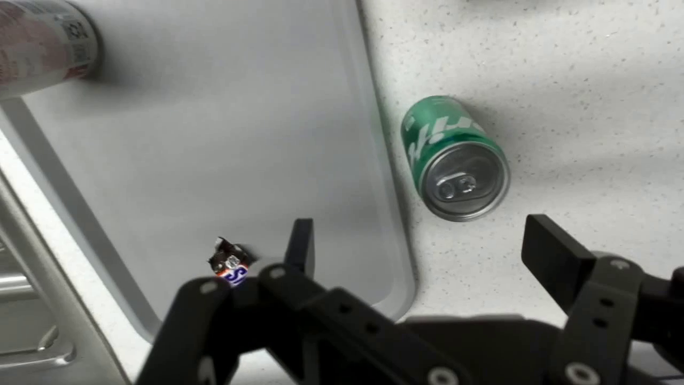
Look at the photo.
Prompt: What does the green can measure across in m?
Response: 0.052

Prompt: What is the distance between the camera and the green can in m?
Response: 0.220

